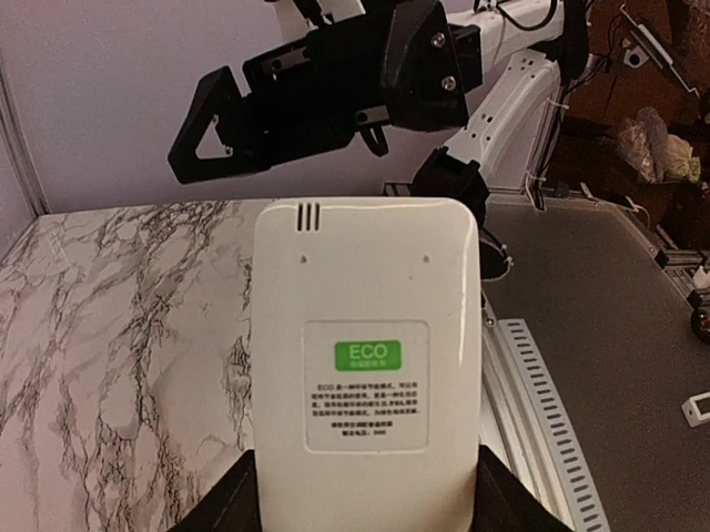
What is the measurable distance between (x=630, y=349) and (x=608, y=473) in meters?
0.19

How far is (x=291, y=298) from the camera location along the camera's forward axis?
0.09 m

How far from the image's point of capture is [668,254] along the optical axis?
0.55m

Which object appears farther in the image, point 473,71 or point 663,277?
point 663,277

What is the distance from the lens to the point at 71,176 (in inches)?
22.32

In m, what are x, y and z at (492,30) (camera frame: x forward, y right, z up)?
(0.289, 0.123, 0.231)

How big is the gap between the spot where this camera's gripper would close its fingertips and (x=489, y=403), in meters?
0.30

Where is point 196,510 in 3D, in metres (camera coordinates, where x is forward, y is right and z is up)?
(0.061, -0.034, -0.048)

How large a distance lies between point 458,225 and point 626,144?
1991 millimetres

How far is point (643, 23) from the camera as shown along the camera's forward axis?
1.250 feet

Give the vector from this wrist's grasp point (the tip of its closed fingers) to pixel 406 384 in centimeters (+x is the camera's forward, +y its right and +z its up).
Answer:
(-1.0, 0.9, 2.8)

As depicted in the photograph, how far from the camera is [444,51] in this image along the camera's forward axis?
14.7cm

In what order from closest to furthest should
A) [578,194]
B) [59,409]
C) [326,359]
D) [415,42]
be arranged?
[326,359]
[415,42]
[59,409]
[578,194]

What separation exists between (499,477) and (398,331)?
4.2 centimetres

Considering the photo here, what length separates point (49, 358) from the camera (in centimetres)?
33.8

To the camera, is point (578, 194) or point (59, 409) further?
point (578, 194)

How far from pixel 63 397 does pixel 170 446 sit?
151mm

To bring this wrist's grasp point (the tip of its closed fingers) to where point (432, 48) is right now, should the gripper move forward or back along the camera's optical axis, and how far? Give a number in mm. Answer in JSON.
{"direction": "forward", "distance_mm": 51}

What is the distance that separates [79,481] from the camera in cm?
24.6

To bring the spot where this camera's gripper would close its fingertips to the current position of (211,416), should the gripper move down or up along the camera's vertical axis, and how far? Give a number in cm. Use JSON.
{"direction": "down", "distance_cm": 8.4}

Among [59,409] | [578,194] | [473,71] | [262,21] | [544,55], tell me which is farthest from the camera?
[578,194]

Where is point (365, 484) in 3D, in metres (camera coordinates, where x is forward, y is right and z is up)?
(0.080, 0.001, -0.050)

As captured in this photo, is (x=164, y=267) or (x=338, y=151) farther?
(x=338, y=151)

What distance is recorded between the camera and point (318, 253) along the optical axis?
0.09m

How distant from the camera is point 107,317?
1.304ft

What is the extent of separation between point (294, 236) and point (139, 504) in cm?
32.1

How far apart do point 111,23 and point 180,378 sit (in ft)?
1.81
